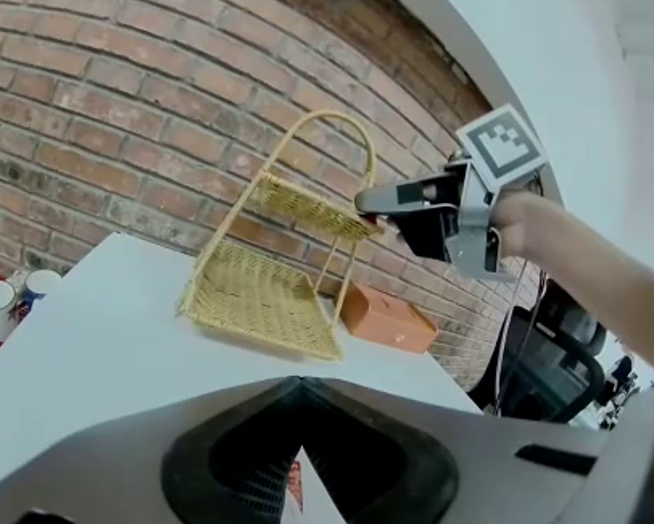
Which is at a greater distance from the camera, the surface at <331, 263> or the surface at <213, 149>?
Answer:
The surface at <331, 263>
How far away from the viewer does the surface at <479, 100> sit, in inches?
Answer:
Approx. 22.5 inches
Now determine: the surface at <256, 110> or the surface at <467, 358>, which is farther from the camera?
Answer:
The surface at <467, 358>
Give me the direct distance from the surface at <479, 100> to the surface at <282, 71>. I need it in inches.
Answer:
Approx. 22.1 inches
What distance is the surface at <232, 47> from the camera at, in inches?
Answer:
Approx. 13.0 inches
The surface at <282, 71> is how far from the camera, in inches?
Answer:
Approx. 15.0 inches
How far are the surface at <256, 110> and the surface at <467, 358> from each other, in inches?
Answer:
Approx. 57.4 inches
Measure the surface at <331, 263> to the surface at <213, 149>, straight line. I need it in inches.
Answer:
Approx. 14.5 inches
